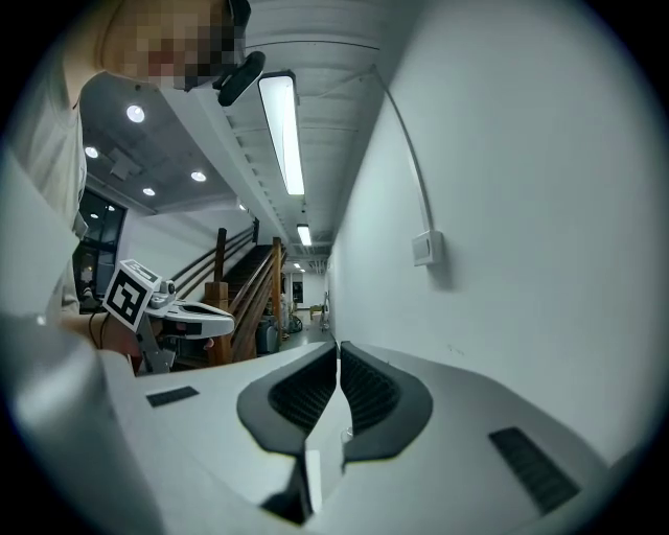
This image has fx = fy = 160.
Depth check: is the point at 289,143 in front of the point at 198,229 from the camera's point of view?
Yes.
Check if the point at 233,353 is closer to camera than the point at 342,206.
Yes.
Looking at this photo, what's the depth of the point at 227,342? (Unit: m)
About 1.21 m.
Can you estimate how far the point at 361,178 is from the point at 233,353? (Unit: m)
About 2.17 m.
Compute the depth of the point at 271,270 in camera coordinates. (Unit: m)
About 3.13 m.
